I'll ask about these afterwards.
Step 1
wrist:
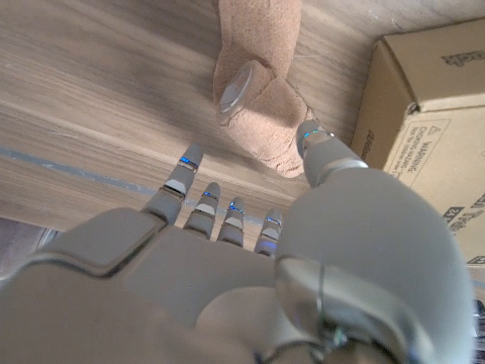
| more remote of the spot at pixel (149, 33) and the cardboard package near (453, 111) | the spot at pixel (149, 33) |
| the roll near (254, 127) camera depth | 13.9 cm |
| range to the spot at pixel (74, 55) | 18.0 cm |
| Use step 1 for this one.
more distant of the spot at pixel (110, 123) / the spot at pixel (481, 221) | the spot at pixel (110, 123) |
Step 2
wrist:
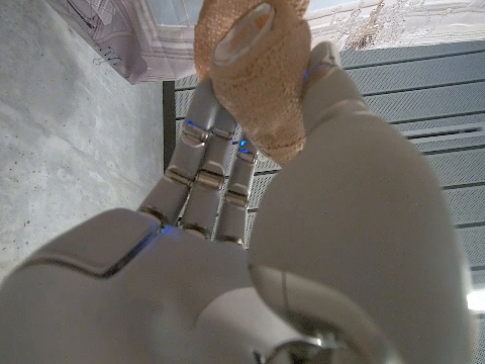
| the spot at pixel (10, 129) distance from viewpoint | 49.4 cm |
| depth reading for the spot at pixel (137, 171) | 103.3 cm |
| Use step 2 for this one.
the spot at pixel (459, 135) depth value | 130.7 cm |
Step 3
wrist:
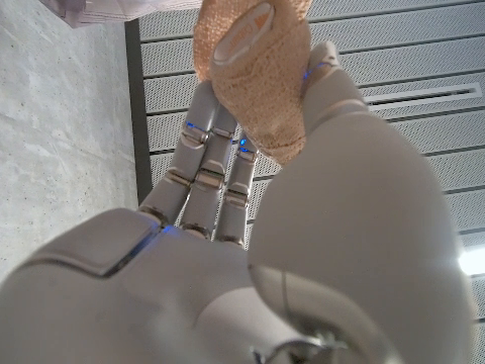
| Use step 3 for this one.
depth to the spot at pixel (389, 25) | 128.1 cm |
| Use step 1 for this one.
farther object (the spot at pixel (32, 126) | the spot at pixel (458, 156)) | the spot at pixel (32, 126) |
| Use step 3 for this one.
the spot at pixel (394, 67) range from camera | 125.6 cm |
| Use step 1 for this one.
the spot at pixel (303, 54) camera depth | 15.9 cm |
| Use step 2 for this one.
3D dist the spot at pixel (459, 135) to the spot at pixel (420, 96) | 29.7 cm |
